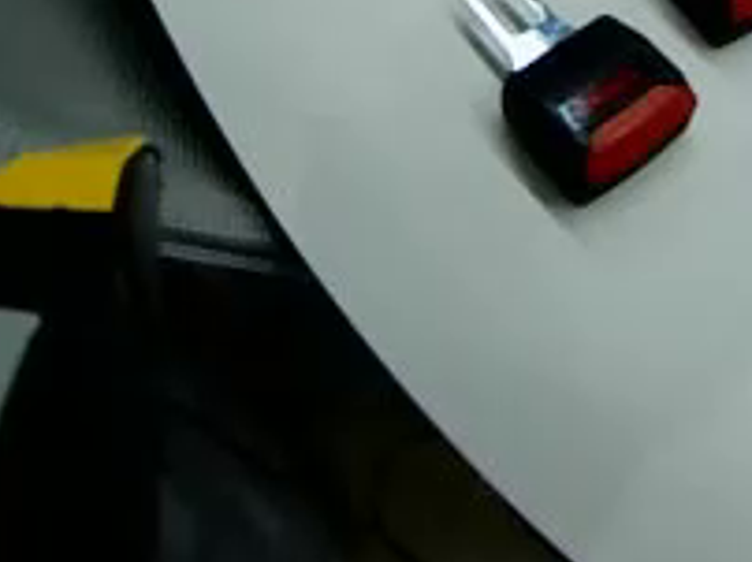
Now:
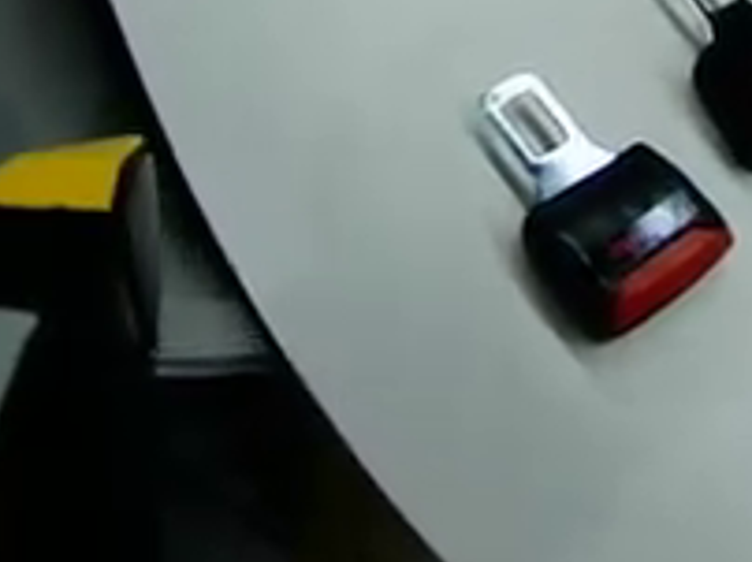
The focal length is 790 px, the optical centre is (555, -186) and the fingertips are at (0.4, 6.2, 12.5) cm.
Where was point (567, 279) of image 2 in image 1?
[542, 141]
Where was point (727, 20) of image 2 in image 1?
out of view
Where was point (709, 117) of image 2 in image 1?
[671, 0]
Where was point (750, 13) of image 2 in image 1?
out of view
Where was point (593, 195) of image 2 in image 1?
[565, 62]
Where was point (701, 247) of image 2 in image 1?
[666, 102]
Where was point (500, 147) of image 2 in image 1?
[477, 29]
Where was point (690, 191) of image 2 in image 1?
[655, 56]
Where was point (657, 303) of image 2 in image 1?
[629, 164]
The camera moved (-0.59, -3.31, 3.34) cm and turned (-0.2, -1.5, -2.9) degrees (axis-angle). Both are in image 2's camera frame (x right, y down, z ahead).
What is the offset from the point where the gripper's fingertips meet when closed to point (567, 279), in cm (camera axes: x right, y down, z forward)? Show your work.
In image 1: (542, 141)
Lens distortion: too large to triangulate
Depth by eye ~ 19.7 cm
Right of the camera ~ 0.3 cm
Down from the camera ~ 13.3 cm
Offset = (right, down, depth) - fingertips = (0.3, 13.3, 19.7) - (0.4, 6.2, 12.5) = (-0.1, 7.1, 7.2) cm
Is that point where the fingertips would close? no
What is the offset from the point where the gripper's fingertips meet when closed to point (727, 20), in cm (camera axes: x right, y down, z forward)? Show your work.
In image 1: out of view, so can't triangulate
Depth by eye ~ 27.6 cm
Right of the camera ~ 6.3 cm
Down from the camera ~ 7.5 cm
Offset = (right, down, depth) - fingertips = (6.3, 7.5, 27.6) - (0.4, 6.2, 12.5) = (5.9, 1.3, 15.1) cm
Is that point where the fingertips would close? no
